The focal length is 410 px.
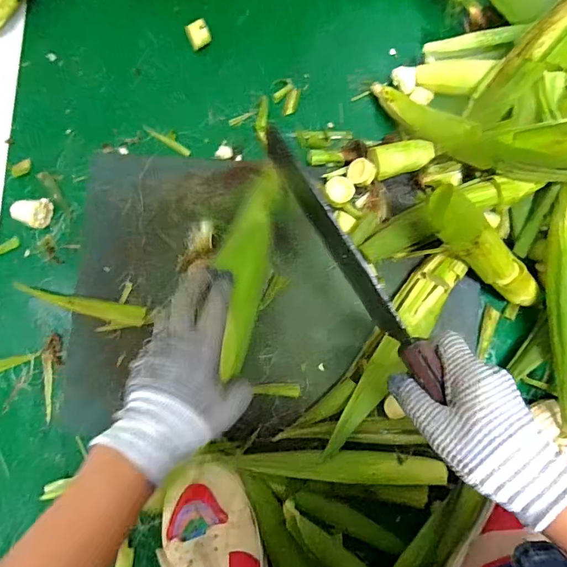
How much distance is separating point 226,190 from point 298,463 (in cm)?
29.3

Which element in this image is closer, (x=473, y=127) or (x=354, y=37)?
(x=473, y=127)

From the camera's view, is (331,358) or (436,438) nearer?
(436,438)

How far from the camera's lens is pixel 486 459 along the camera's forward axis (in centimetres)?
26.5

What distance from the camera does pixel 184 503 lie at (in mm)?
419

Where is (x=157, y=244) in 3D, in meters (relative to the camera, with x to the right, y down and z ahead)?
(-0.137, -0.042, 0.452)

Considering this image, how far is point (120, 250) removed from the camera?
1.494ft

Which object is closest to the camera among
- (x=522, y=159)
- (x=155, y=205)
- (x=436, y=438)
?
(x=436, y=438)

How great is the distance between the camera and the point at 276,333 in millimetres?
447

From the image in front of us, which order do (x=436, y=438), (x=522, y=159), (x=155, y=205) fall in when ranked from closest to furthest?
1. (x=436, y=438)
2. (x=522, y=159)
3. (x=155, y=205)

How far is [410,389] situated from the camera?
307mm

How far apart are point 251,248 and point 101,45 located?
32.6 cm

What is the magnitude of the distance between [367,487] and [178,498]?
191 mm

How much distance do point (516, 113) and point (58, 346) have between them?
1.778 ft

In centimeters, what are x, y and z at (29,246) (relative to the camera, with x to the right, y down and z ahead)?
(-29.1, -4.3, 47.5)

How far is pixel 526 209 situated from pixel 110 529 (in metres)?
0.463

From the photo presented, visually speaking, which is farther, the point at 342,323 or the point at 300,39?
the point at 300,39

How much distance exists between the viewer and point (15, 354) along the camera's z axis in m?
0.468

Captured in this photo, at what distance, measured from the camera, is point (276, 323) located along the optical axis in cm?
44.9

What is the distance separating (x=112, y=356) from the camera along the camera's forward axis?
0.451m

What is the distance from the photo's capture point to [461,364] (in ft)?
0.937

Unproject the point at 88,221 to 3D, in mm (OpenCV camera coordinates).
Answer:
(-222, -71, 472)

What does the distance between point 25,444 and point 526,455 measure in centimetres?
49.1
